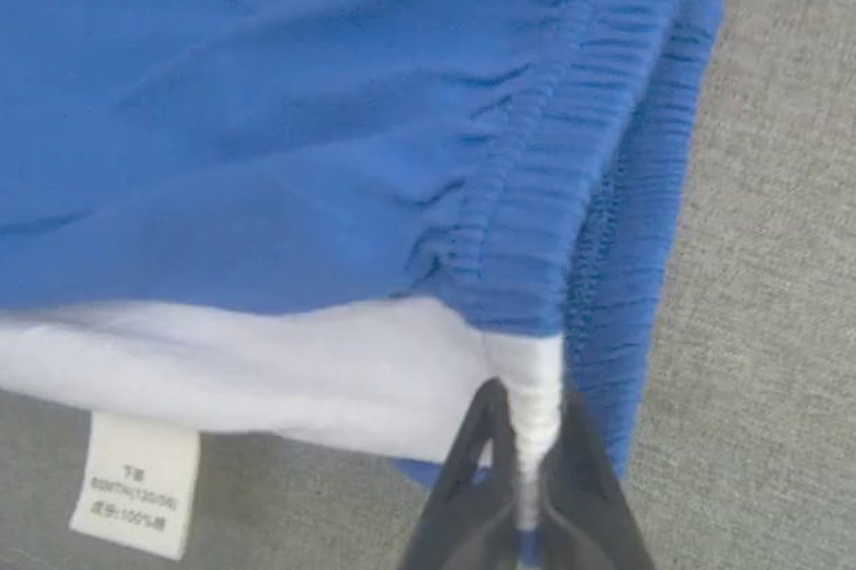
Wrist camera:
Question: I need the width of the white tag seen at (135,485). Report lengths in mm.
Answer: 22

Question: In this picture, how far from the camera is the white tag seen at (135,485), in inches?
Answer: 5.1

